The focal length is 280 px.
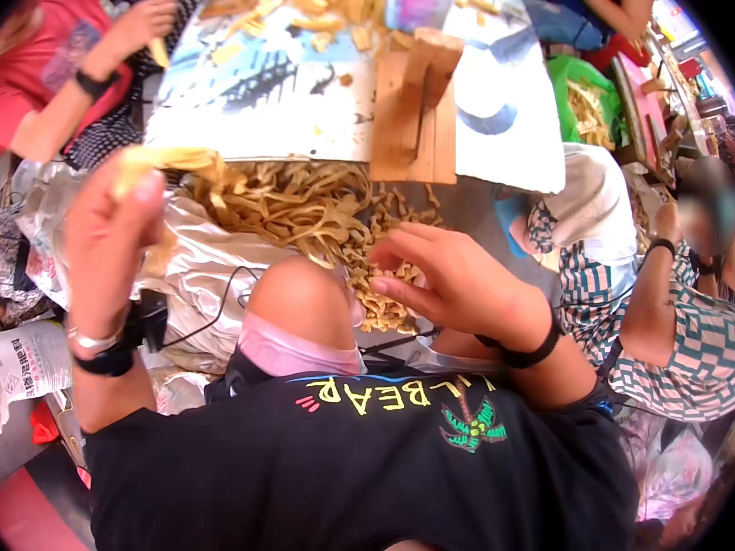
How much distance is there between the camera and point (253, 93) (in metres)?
0.278

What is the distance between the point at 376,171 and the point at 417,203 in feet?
1.742

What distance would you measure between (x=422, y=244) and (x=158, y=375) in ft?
2.391

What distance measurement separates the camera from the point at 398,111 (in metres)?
0.253

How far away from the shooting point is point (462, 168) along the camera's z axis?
29.5cm

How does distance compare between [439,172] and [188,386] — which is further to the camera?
[188,386]

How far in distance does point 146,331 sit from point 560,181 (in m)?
0.506

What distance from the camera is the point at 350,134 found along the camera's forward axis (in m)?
0.288

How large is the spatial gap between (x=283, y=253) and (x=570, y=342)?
583 mm

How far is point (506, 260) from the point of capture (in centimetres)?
80.1

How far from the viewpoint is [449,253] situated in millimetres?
207

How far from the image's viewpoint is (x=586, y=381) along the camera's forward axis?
0.222 m

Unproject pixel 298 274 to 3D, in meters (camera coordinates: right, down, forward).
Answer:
(-0.085, -0.002, 0.341)

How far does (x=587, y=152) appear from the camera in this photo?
1.154 ft

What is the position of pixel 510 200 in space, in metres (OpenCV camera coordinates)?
(0.432, -0.227, 0.746)

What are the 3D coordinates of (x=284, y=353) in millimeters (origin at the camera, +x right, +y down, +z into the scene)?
(-98, 94, 318)

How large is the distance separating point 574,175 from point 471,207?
1.352 ft

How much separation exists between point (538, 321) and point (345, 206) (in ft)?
1.923

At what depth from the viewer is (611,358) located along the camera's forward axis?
41.6 cm
